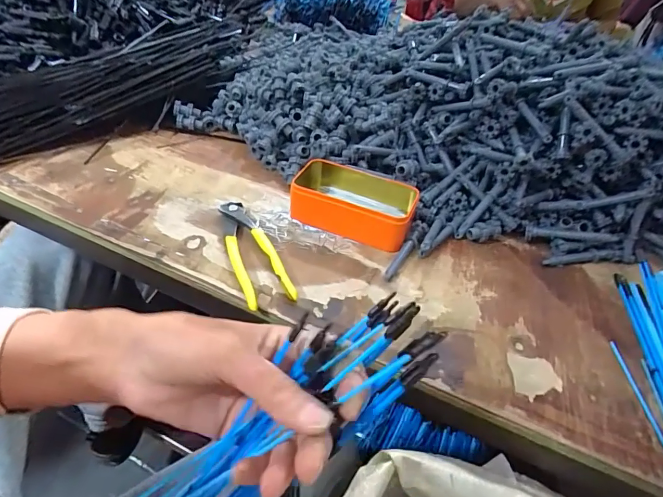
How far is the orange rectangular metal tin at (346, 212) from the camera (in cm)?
51.3
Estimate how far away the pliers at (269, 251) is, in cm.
45.5
